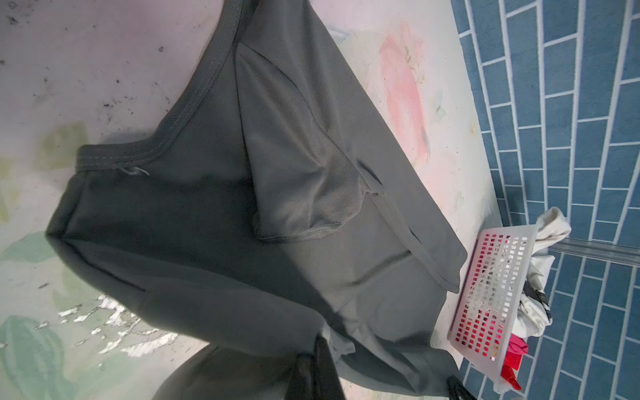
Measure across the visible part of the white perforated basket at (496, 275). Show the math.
Actual size ~ 29.5 cm
Opposite edges: (472, 363), (507, 227)
Size in pixels = sqrt((507 - 472)**2 + (363 - 227)**2) = 140 px
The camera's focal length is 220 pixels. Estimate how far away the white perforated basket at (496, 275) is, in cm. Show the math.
Depth = focal length * actual size / size in pixels = 220 * 29.5 / 140 = 46.4 cm
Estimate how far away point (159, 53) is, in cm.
14.6
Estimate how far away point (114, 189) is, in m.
0.14
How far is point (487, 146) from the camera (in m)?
0.55
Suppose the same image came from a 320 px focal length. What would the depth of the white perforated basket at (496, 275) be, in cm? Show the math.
Depth = focal length * actual size / size in pixels = 320 * 29.5 / 140 = 67.4 cm
